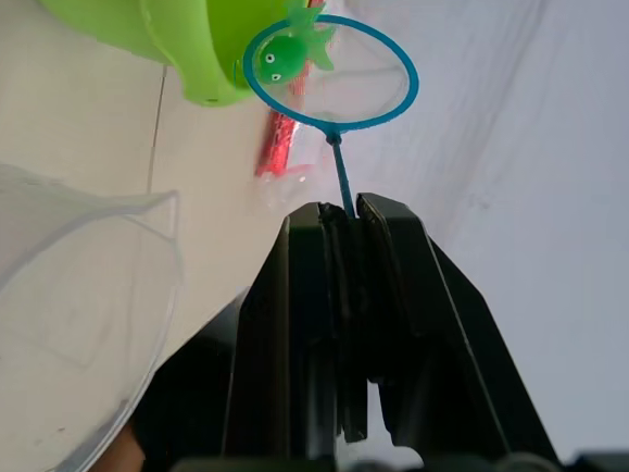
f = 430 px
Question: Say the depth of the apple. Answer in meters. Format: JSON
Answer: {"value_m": null}

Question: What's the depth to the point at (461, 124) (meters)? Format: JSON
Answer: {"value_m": 0.658}

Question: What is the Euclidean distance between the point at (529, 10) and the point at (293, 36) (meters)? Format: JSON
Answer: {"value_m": 0.574}

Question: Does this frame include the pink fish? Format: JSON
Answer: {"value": false}

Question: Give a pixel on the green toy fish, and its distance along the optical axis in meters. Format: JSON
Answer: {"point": [284, 51], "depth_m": 0.174}

